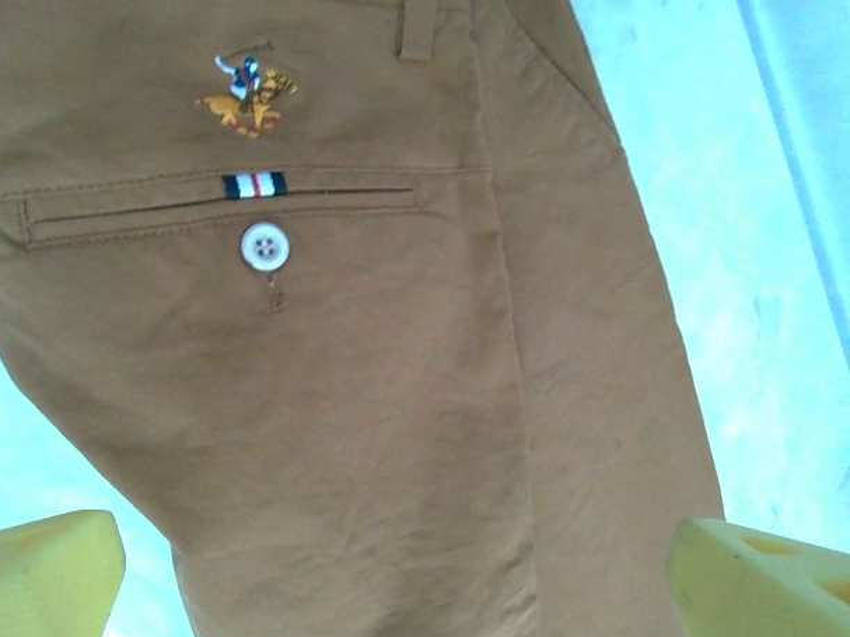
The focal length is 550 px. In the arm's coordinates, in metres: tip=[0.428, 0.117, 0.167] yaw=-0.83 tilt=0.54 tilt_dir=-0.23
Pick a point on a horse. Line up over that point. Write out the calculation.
Horse: at (249, 95)
Where the gripper would land: (264, 401)
Error right in the picture: about 0.003 m
Error up in the picture: about 0.099 m
Picture right, in the arm's axes = (cos(yaw), sin(yaw)) = (cos(-0.83), sin(-0.83)) = (0.675, -0.738)
Picture up, in the arm's axes = (-sin(yaw), cos(yaw)) = (0.738, 0.675)
Move = error right * picture right + error up * picture up = 0.003 * (0.675, -0.738) + 0.099 * (0.738, 0.675) = (0.075, 0.065) m
Goal = tip + move = (0.428, 0.117) + (0.075, 0.065) = (0.503, 0.182) m
Distance to move = sqrt(0.075^2 + 0.065^2) = 0.099 m
Lined up before moving (within 0.02 m)? 0.099 >= 0.02, so no
